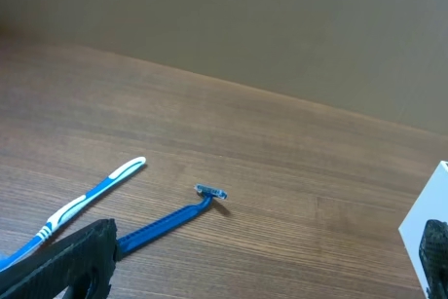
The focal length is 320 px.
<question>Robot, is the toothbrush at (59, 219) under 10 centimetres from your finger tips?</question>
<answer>Nope.</answer>
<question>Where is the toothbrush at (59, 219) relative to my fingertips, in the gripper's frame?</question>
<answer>Left 18.0 centimetres, down 11.8 centimetres, forward 13.2 centimetres.</answer>
